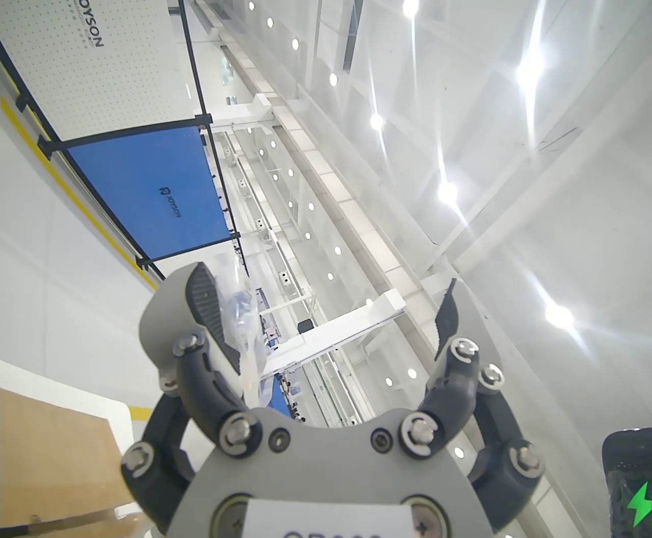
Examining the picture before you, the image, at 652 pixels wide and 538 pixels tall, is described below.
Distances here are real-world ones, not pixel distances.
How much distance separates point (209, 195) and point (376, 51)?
862.9cm

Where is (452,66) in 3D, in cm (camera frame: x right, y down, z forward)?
(310.4, -532.4, 609.3)

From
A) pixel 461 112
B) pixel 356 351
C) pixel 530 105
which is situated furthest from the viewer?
pixel 356 351

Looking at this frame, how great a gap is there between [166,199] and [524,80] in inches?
289.34

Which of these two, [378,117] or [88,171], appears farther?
[378,117]

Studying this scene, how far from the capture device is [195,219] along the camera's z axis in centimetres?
254.4

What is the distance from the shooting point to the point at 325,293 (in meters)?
12.139

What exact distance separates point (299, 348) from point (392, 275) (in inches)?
159.23

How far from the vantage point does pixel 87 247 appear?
1736mm

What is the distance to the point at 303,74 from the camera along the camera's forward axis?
34.849 ft

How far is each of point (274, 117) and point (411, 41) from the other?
747.7 cm

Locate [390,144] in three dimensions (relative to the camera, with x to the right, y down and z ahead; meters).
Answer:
(2.006, -4.351, 8.472)

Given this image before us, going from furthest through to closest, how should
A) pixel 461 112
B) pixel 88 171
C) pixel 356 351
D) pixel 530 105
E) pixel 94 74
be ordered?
pixel 356 351, pixel 461 112, pixel 530 105, pixel 88 171, pixel 94 74

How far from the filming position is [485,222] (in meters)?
6.816

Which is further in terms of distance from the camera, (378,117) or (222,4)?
(222,4)

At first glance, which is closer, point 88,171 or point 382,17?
point 88,171

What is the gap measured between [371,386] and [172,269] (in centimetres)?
1085.9

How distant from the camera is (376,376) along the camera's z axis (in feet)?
38.290

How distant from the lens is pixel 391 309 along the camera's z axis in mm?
7912

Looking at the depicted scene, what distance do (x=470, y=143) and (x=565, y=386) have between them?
6823 mm

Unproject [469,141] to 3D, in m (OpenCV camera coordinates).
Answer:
(3.669, -3.445, 6.422)

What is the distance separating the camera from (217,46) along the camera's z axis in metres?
11.396

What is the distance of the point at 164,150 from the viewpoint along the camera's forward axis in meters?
1.896
